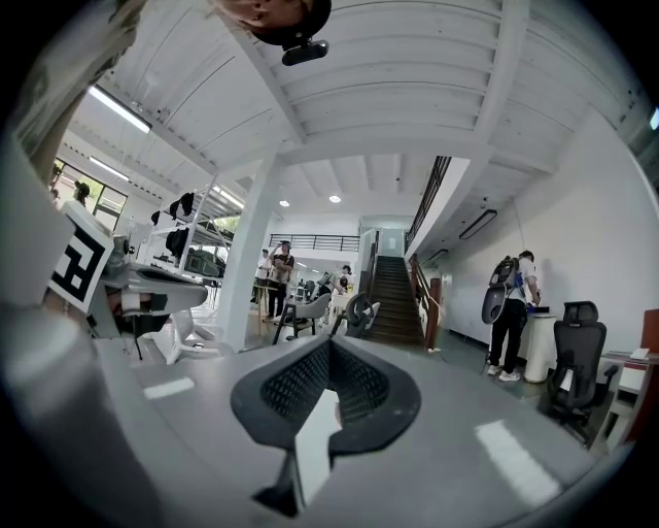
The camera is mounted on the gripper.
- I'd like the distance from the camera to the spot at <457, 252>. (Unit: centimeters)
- ~364 cm
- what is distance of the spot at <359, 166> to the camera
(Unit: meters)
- ~5.48 m
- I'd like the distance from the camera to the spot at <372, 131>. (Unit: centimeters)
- ~134 cm
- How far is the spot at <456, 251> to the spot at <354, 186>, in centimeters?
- ~500 cm
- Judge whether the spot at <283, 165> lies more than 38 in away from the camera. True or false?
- True
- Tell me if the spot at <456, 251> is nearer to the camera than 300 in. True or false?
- True
